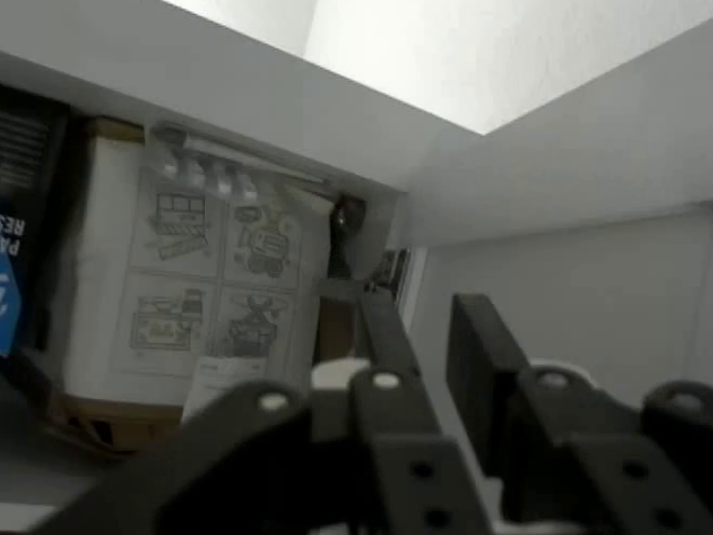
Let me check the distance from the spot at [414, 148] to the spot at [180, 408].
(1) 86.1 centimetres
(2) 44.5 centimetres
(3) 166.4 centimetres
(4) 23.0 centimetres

(4) 23.0 centimetres

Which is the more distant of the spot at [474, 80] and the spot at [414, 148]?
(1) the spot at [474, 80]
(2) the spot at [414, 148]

(1) the spot at [474, 80]

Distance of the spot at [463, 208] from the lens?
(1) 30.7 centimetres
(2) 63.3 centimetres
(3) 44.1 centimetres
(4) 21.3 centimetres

(3) 44.1 centimetres

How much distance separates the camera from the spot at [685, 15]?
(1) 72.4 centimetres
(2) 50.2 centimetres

(2) 50.2 centimetres

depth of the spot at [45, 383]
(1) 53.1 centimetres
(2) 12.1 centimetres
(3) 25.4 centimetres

(1) 53.1 centimetres

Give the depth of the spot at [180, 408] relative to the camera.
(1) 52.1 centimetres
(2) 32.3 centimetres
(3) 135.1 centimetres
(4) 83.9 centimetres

(1) 52.1 centimetres

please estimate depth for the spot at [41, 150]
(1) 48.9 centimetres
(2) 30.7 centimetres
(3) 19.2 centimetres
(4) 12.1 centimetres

(1) 48.9 centimetres

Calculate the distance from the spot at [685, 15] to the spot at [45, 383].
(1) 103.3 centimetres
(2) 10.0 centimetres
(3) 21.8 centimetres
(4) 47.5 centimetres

(4) 47.5 centimetres

